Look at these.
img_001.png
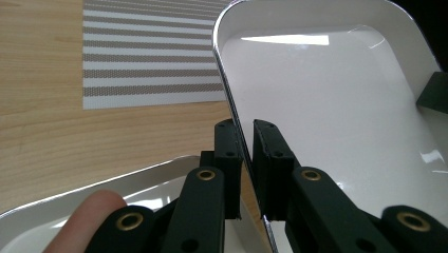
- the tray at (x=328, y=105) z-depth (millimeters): 165
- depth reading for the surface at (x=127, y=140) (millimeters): 191
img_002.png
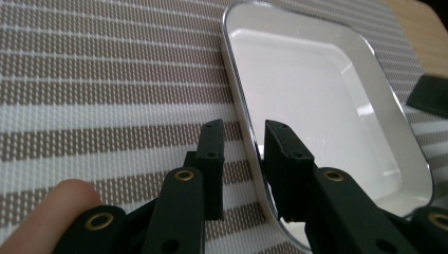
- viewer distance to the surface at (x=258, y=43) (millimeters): 168
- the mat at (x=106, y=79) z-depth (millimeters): 112
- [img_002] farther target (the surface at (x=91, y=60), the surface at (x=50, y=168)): surface at (x=91, y=60)
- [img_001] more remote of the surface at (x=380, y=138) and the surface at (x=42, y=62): surface at (x=42, y=62)
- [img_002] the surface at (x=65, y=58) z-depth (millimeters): 107
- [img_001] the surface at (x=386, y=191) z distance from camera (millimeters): 144
